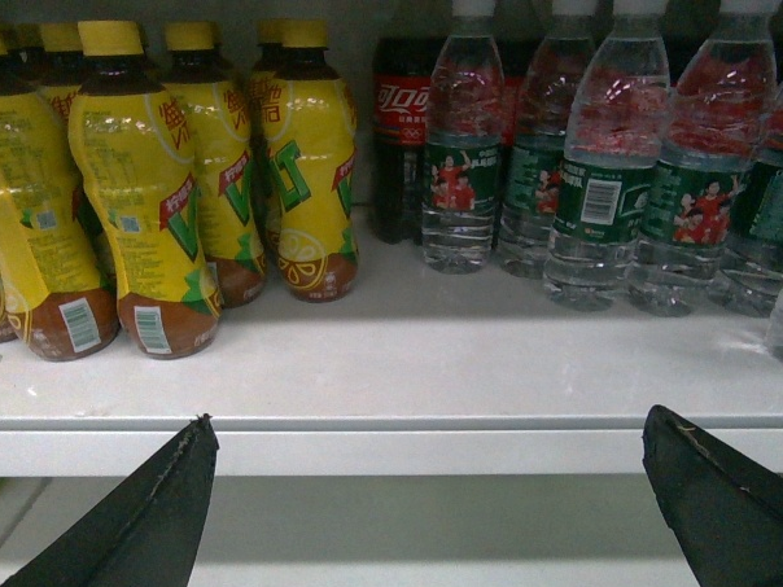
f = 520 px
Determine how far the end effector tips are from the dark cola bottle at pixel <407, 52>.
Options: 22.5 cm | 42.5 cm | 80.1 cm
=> 42.5 cm
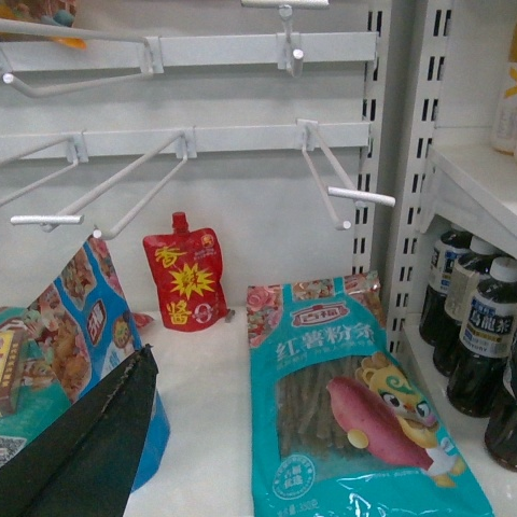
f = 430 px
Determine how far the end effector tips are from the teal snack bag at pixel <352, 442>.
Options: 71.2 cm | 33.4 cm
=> 33.4 cm
